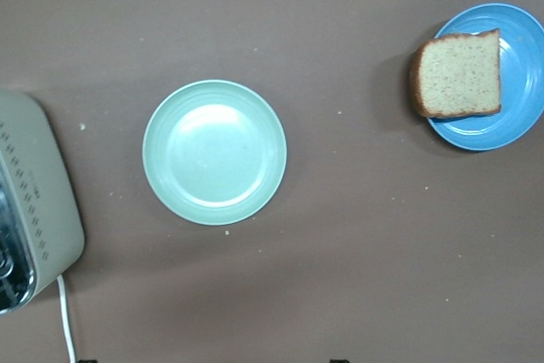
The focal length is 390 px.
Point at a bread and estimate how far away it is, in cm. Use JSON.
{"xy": [458, 75], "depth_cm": 52.9}
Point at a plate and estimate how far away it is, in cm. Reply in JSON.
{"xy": [531, 86], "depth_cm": 56.4}
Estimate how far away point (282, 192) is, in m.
0.583
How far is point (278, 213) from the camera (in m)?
0.589
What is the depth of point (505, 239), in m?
0.624
